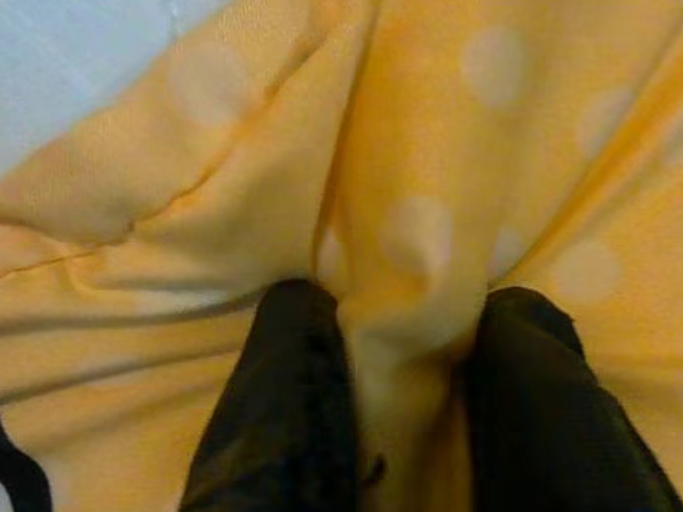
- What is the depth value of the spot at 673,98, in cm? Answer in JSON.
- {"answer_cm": 10.0}
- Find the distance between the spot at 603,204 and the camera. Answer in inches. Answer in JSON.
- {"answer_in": 3.5}
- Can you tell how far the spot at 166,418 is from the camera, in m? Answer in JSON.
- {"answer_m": 0.096}
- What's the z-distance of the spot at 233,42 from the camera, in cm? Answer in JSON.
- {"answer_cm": 9.0}
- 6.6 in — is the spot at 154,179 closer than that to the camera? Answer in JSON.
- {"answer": true}
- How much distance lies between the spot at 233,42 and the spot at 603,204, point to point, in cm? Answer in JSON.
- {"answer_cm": 6.0}
